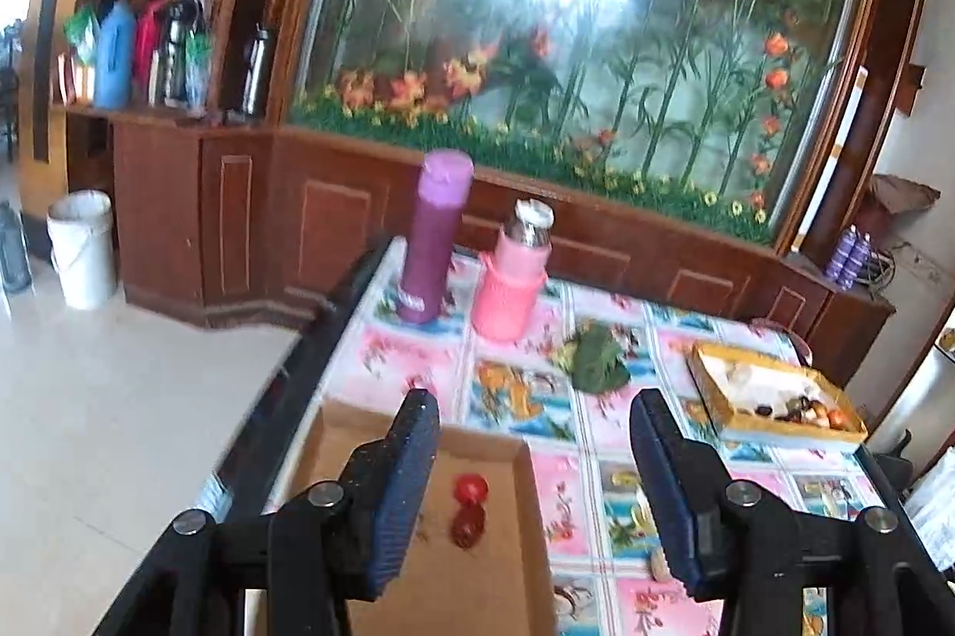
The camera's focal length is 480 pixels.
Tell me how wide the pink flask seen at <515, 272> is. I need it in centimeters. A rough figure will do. 8 cm
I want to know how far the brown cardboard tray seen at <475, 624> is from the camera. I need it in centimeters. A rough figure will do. 29 cm
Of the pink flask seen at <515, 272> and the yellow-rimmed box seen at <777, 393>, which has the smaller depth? The pink flask
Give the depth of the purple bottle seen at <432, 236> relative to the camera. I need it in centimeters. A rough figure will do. 58 cm
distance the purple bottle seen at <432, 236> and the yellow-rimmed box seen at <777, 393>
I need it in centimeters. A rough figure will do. 61 cm
